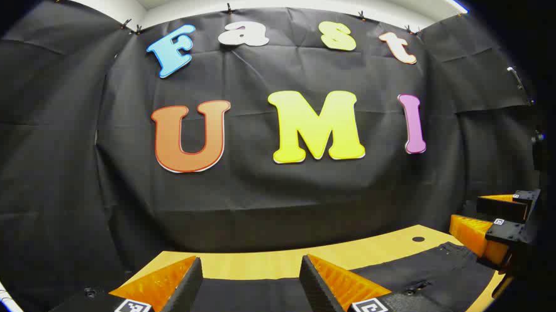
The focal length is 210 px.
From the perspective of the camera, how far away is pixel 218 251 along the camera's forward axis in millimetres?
629

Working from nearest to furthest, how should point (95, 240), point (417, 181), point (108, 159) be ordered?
point (95, 240) → point (108, 159) → point (417, 181)

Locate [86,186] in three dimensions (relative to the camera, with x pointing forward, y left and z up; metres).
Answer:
(0.486, 0.705, -0.099)

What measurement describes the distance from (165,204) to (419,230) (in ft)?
3.366

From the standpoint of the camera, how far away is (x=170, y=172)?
0.644 meters

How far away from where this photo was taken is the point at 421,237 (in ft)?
1.878

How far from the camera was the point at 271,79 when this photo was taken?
74.6 centimetres

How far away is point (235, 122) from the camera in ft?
2.297

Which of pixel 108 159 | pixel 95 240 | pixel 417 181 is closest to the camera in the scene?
pixel 95 240

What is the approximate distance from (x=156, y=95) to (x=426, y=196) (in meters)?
1.283

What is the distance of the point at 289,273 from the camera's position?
0.467 m

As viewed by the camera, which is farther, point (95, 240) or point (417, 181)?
point (417, 181)

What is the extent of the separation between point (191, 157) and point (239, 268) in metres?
0.456

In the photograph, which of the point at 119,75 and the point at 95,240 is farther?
the point at 119,75

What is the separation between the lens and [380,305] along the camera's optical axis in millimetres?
62

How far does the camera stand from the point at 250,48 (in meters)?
0.769

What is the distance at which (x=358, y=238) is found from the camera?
68.2 cm

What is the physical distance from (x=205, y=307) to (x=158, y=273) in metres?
0.342

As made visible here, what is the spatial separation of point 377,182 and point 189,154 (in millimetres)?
711

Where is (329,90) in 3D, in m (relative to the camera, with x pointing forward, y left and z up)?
(0.761, -0.213, 0.303)

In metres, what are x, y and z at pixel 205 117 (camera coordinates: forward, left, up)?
(0.697, 0.262, 0.167)

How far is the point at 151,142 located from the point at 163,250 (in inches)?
19.66
